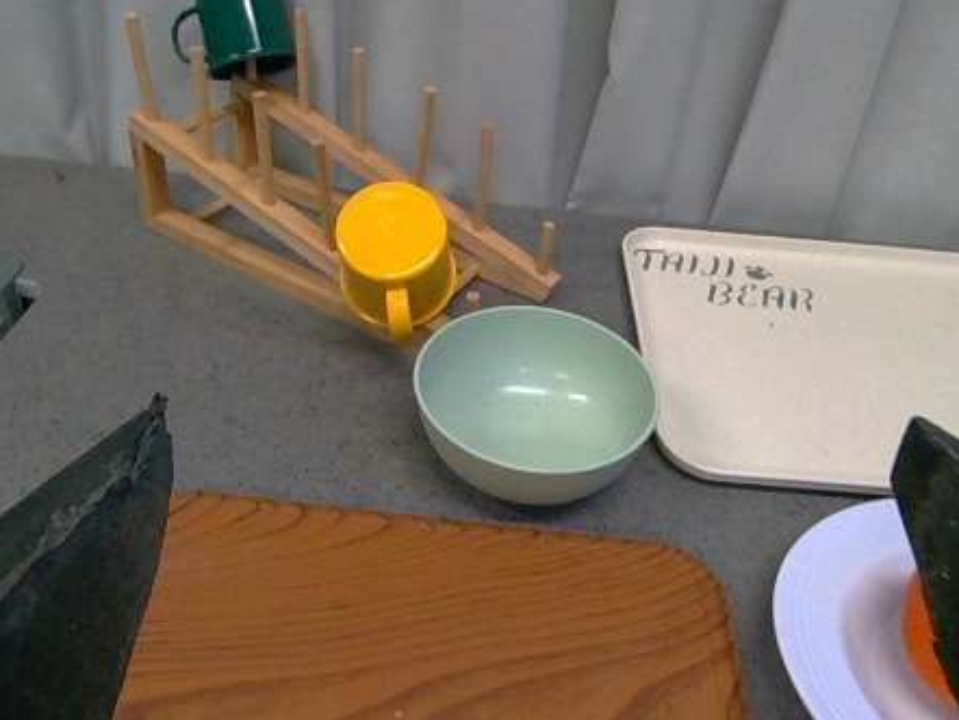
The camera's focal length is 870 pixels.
Operator: How far does the hand need to go straight ahead to be even with the plate seen at (840,586)? I need it in centimetres.
Robot: roughly 20.9 cm
Operator: how much do i slide the jaws over and up or down so they're lined up on the wooden board seen at (324,649)
I need it in centimetres.
Robot: left by 6.6 cm, down by 27.4 cm
Operator: is the pale green bowl seen at (536,400) on the gripper's right side
Reply YES or NO.
Robot: YES
Operator: Vertically, in the tool's frame, how far is it from the tool tip's line to the plate seen at (840,586)? I need it in centimetres.
Robot: down by 26.9 cm
Operator: Give the horizontal offset in the image from the fingertips to the plate seen at (840,586). I need it in centimetres.
Robot: right by 18.1 cm
